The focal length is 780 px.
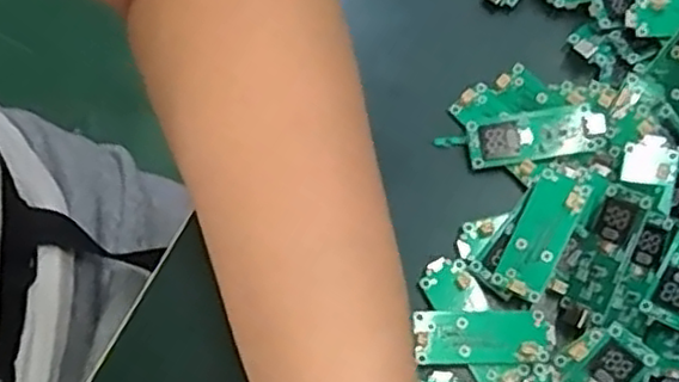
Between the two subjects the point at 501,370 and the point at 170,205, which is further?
the point at 170,205

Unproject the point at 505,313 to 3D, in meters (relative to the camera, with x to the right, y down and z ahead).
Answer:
(0.060, 0.044, 0.283)

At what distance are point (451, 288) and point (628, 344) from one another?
0.208 ft

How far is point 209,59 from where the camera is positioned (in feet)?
0.835

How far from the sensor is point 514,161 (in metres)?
0.303

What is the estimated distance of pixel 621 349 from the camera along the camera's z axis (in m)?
0.263

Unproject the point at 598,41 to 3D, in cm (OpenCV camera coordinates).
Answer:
(10.5, -6.1, 31.8)

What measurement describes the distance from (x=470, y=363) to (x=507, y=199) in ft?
0.225

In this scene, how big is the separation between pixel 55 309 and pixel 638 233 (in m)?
0.282

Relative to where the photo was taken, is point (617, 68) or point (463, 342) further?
point (617, 68)

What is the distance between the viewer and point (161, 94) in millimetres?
273

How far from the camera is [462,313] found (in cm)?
28.3

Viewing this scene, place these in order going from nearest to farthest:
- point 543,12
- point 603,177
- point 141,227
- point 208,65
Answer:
point 208,65 < point 603,177 < point 543,12 < point 141,227

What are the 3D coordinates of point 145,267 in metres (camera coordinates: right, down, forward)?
(-0.109, 0.043, 0.442)

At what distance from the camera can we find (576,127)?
30.1 centimetres

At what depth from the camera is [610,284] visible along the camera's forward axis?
0.272 metres

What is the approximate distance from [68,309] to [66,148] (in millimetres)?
116

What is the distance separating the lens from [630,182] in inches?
11.20

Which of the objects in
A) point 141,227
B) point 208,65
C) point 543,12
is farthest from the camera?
point 141,227

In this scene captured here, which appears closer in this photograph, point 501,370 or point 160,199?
point 501,370

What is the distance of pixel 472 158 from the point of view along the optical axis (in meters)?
0.306

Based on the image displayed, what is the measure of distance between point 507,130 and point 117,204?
0.257m

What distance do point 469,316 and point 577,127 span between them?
0.085 meters
